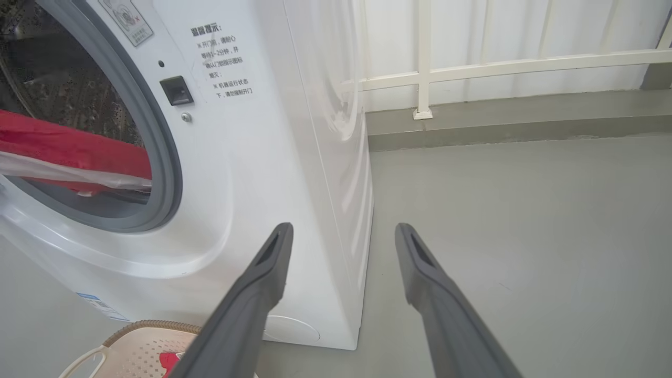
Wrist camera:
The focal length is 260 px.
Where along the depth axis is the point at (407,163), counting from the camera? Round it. It's roughly 38 inches from the lens.
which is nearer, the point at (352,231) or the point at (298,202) That's the point at (298,202).
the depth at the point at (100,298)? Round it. That's 20 inches.
